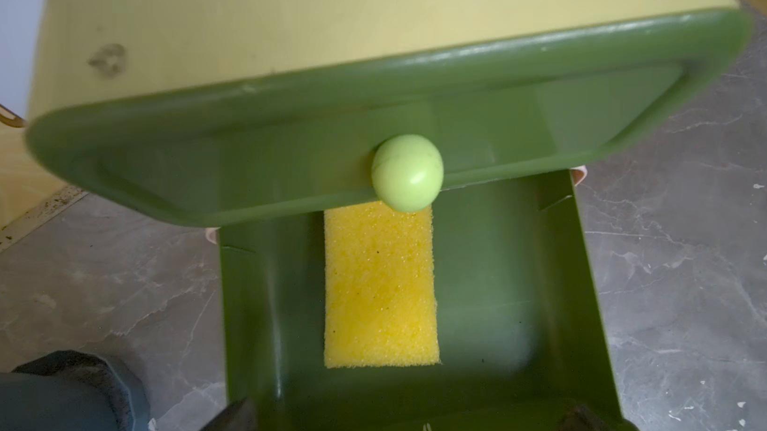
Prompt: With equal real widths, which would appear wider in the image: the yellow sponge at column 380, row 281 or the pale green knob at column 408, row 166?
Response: the pale green knob

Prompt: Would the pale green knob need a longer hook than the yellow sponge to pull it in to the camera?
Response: no

